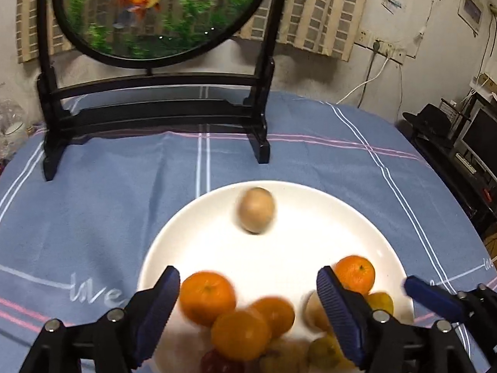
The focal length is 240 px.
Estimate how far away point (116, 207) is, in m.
0.239
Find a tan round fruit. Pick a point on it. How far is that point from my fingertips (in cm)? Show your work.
Where the fingertips would meet: pixel (246, 268), depth ≈ 13.1 cm
Tan round fruit: pixel (256, 210), depth ≈ 22.5 cm
Ahead = object depth - fingertip depth = 22.5 - 13.1 = 9.4 cm
Right of the fingertips ≈ 0.9 cm
Down from the fingertips ≈ -3.1 cm
Total distance = sqrt(ahead^2 + right^2 + down^2) = sqrt(9.4^2 + 0.9^2 + (-3.1)^2) = 9.9 cm
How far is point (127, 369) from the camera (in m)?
0.049
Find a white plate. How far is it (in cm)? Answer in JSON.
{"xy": [324, 232], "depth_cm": 25.5}
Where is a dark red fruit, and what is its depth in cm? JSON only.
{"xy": [221, 368], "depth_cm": 13.1}
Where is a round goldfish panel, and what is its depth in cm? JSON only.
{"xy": [157, 18], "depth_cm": 21.8}
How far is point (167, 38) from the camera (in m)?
0.244
